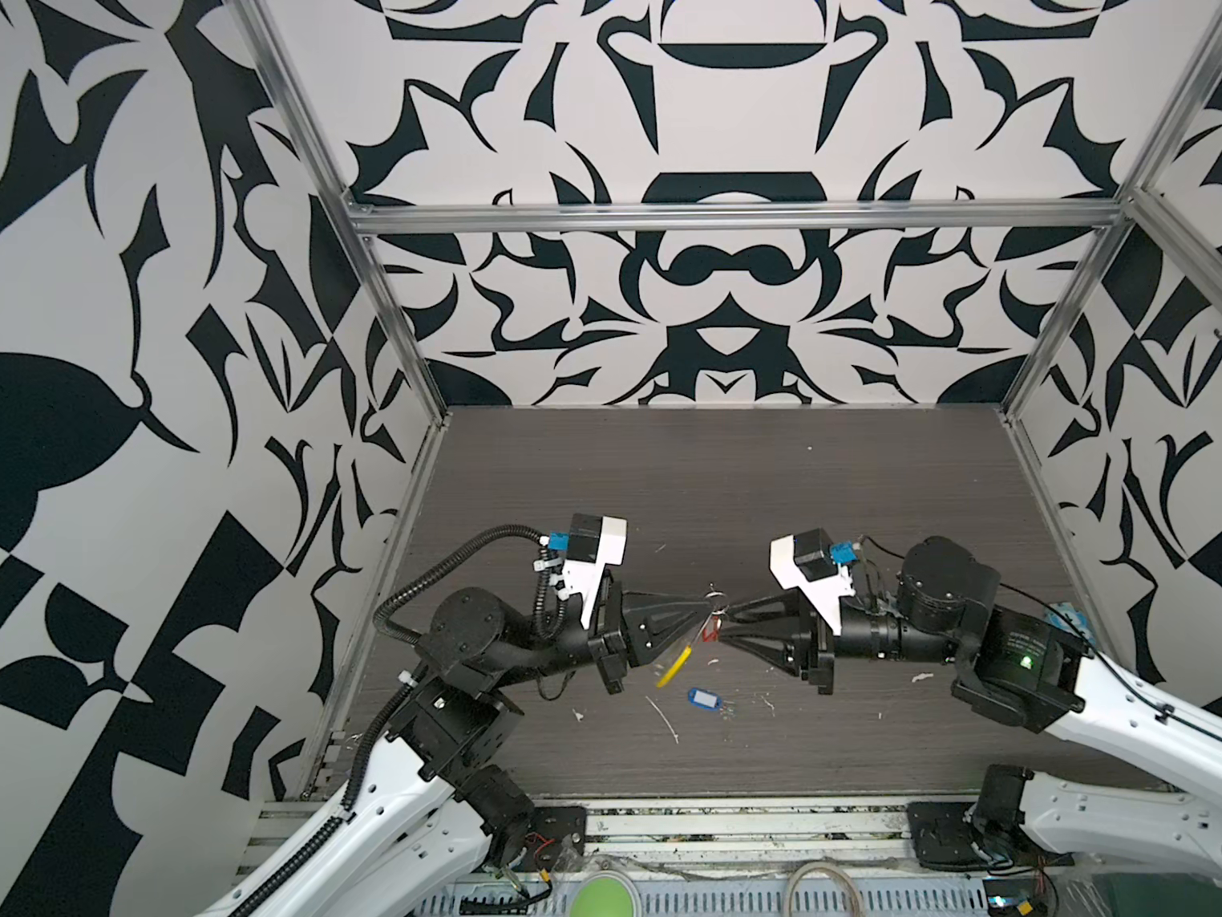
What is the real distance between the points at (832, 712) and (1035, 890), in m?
0.30
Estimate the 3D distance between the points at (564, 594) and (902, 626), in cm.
28.3
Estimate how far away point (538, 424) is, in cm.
124.5
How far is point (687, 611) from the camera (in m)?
0.55
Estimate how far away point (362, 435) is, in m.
1.02
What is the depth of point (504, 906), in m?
0.73
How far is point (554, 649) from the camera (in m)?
0.52
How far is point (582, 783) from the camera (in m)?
0.81
